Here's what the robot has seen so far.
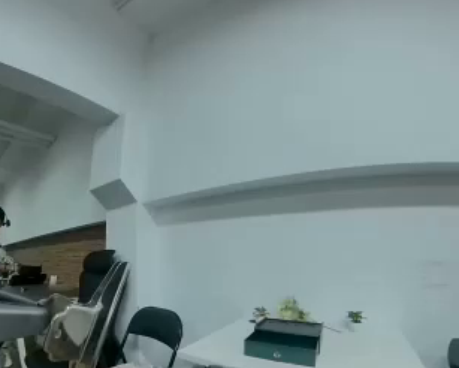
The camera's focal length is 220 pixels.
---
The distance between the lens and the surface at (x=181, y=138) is 1.49 m.
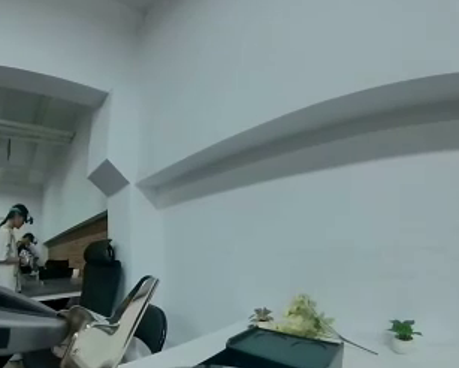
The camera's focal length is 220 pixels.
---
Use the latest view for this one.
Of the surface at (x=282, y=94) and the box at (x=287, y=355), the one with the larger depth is the surface at (x=282, y=94).
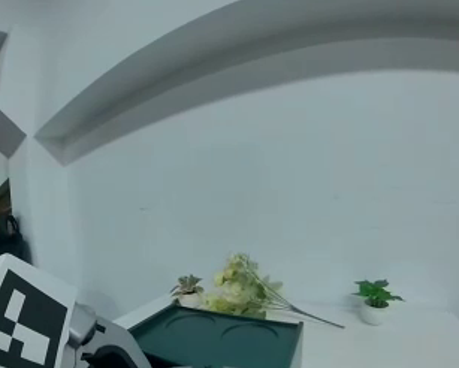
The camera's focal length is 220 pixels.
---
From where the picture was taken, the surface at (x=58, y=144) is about 1.03 m away.
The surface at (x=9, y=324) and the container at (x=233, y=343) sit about 0.26 m from each other.
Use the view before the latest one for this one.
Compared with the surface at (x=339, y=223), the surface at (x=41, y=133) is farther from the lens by 2.32 m.
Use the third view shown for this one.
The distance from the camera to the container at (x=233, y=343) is 0.24 m.
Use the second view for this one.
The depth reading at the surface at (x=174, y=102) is 1.21 m.
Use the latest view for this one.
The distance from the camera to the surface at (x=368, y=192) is 0.48 m.
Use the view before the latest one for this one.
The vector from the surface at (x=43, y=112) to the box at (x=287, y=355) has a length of 4.24 m.
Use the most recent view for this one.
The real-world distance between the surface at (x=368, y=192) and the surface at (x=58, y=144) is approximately 1.32 m.
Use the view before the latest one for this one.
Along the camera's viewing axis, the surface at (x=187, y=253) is 1.15 m out.
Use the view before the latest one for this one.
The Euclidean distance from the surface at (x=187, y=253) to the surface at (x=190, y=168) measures 0.45 m.
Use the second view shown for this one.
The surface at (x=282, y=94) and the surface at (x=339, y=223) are 0.46 m apart.
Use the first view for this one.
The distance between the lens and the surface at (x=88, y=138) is 2.32 m.
